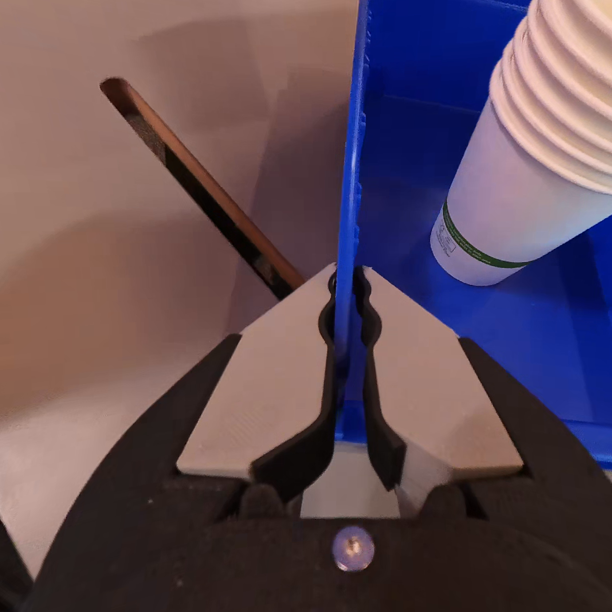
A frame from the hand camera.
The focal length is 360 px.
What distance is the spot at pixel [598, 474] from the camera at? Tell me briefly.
It's roughly 5.7 cm from the lens.
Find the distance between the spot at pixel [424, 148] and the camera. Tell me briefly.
Maybe 26.9 cm.
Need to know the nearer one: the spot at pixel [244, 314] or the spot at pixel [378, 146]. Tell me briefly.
The spot at pixel [244, 314] is nearer.
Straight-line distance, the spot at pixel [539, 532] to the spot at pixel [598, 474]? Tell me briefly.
My estimate is 1.8 cm.
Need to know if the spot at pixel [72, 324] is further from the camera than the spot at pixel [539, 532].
Yes
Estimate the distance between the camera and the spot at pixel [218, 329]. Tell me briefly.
Approximately 21.5 cm.
